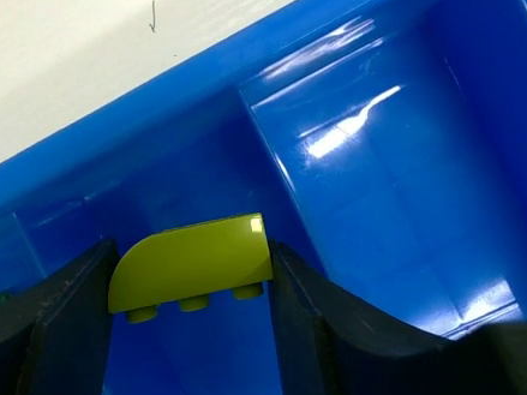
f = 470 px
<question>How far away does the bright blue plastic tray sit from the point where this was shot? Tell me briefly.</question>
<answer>The bright blue plastic tray is at a depth of 19.2 centimeters.</answer>
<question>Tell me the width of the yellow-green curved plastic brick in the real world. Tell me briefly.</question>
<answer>Side to side, the width of the yellow-green curved plastic brick is about 2.4 centimeters.</answer>
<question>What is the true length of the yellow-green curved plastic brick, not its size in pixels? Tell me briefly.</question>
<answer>The estimate for the length of the yellow-green curved plastic brick is 4.7 centimeters.</answer>
